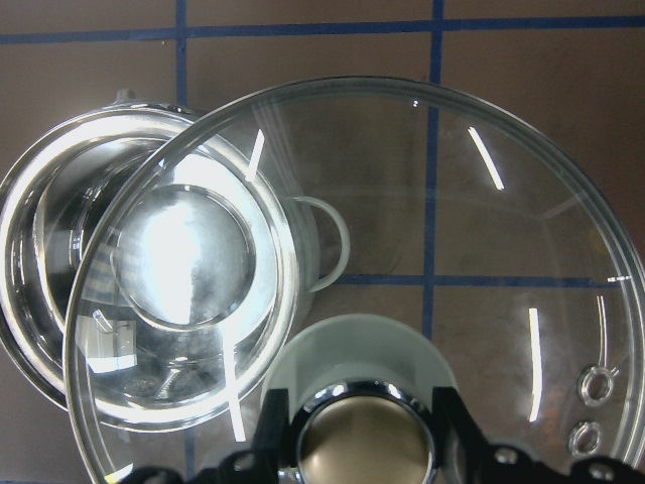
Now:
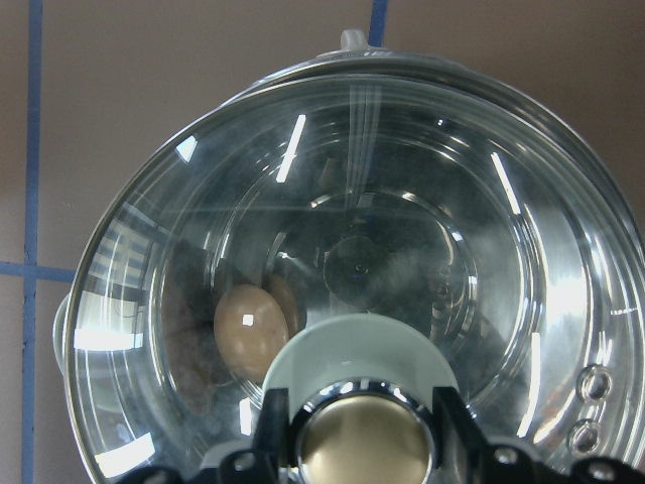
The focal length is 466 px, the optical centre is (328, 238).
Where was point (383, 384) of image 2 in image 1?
moved
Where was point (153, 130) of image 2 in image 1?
hidden
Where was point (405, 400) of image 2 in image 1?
moved
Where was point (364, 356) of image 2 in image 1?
moved
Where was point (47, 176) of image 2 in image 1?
out of view
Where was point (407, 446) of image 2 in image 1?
moved
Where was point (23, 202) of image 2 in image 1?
out of view
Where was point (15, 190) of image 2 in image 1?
out of view
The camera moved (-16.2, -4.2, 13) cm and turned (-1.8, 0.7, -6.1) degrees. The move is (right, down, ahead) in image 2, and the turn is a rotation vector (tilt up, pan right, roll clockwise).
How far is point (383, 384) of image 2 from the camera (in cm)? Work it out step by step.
Match in image 1: it moved, so can't triangulate
Estimated depth ≈ 14.3 cm
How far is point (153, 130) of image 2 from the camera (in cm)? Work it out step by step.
Match in image 1: hidden, so can't triangulate
Estimated depth ≈ 33.3 cm
